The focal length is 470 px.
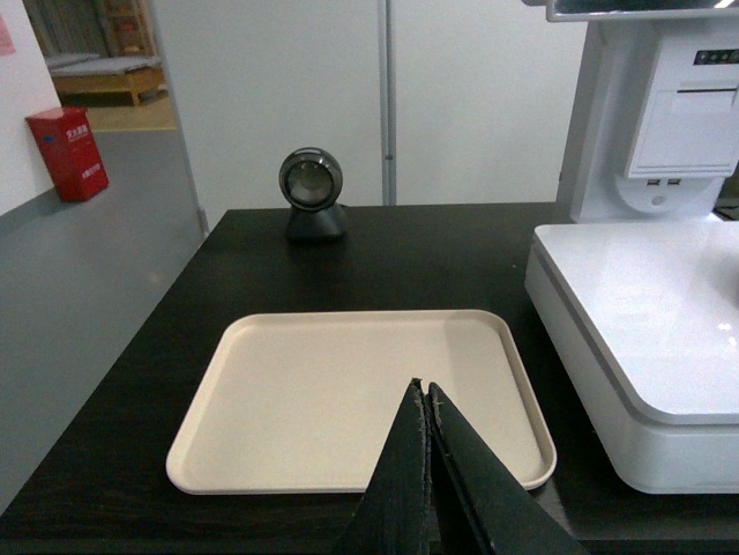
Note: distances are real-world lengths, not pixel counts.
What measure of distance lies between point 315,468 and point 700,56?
21.37 inches

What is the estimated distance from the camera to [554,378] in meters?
0.437

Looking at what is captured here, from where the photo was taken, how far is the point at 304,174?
2.176 feet

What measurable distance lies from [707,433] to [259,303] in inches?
18.05

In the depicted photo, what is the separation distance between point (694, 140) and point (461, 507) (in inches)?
23.16

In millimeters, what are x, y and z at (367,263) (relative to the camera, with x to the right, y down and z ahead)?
(-16, -33, 644)

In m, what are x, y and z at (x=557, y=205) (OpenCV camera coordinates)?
(0.256, -0.118, 0.670)

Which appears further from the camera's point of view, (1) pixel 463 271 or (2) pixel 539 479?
(1) pixel 463 271

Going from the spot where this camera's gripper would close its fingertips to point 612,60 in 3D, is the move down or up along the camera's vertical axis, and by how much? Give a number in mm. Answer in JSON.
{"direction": "up", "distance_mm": 274}

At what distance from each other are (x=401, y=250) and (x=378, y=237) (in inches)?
2.10

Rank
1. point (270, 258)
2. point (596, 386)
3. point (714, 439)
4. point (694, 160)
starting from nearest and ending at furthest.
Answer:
point (714, 439) → point (596, 386) → point (694, 160) → point (270, 258)

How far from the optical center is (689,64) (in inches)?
18.63

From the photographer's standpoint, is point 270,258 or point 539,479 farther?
point 270,258

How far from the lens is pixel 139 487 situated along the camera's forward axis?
35.8cm

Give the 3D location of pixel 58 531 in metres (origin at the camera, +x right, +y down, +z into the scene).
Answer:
(-0.230, 0.175, 0.332)

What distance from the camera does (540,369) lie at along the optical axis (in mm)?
449

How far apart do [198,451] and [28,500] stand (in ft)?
0.405

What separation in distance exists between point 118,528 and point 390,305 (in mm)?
337

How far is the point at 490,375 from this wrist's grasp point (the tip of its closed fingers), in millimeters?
364

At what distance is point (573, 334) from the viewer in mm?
404

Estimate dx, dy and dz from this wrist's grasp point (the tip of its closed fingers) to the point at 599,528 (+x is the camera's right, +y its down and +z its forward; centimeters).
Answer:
(14.1, 14.2, 21.4)

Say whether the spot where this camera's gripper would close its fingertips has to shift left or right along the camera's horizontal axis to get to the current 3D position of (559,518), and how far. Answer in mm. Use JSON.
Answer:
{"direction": "right", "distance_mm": 116}

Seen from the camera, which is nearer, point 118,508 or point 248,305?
point 118,508

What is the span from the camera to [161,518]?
33.6 centimetres

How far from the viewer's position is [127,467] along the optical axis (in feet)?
1.225

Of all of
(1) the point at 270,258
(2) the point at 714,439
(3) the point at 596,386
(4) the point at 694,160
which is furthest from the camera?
(1) the point at 270,258

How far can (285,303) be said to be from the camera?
1.872ft
